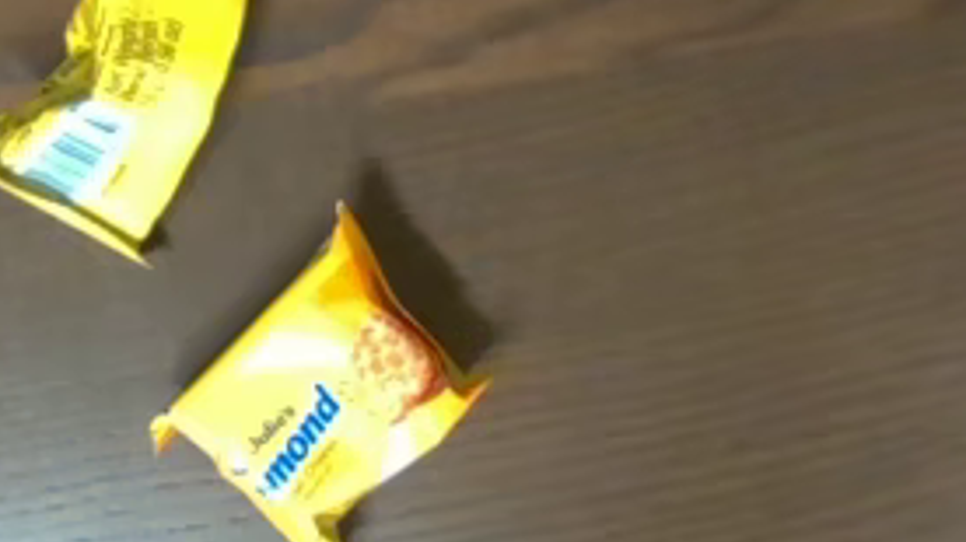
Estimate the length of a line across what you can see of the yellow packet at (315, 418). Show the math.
True size ~ 5.9 cm
Endpoints: (248, 498), (405, 314)
Apparent size = sqrt((405 - 248)**2 + (498 - 314)**2) = 242 px
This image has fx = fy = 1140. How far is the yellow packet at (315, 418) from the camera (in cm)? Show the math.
Distance from the camera = focal length * true size / apparent size = 1140 * 5.9 / 242 = 27.8 cm
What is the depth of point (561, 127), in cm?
29.2
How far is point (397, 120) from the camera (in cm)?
29.2
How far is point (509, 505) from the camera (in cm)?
30.4
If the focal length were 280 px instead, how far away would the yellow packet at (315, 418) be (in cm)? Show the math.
Distance from the camera = focal length * true size / apparent size = 280 * 5.9 / 242 = 6.8 cm
